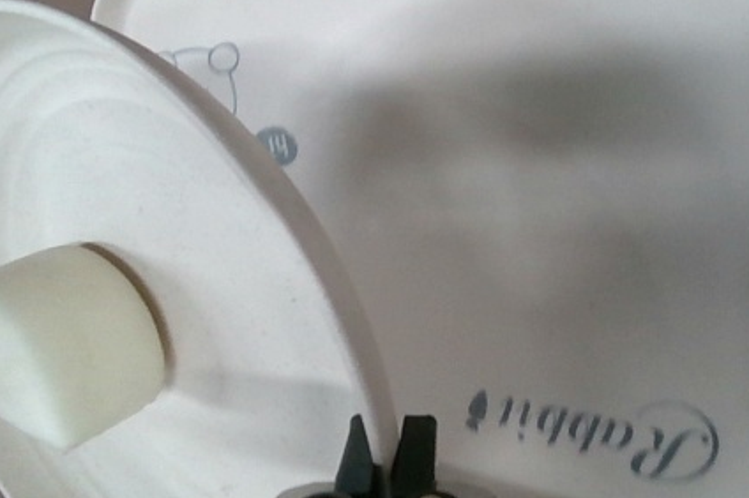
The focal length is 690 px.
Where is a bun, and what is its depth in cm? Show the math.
Position in the image: (48, 345)
Endpoints: (13, 262), (99, 432)
Apparent size = sqrt((99 - 13)**2 + (432 - 262)**2) = 191 px
Physical size ~ 5.1 cm
Distance = focal length * physical size / apparent size = 690 * 5.1 / 191 = 18.4 cm
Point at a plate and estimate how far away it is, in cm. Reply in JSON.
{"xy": [204, 203], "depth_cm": 16.7}
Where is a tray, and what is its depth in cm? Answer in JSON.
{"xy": [610, 129], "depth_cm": 20.1}
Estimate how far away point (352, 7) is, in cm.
24.0
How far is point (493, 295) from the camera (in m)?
0.23
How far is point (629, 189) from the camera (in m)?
0.20
